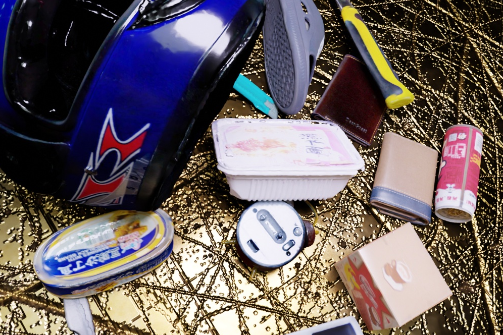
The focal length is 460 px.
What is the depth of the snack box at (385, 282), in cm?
55.3
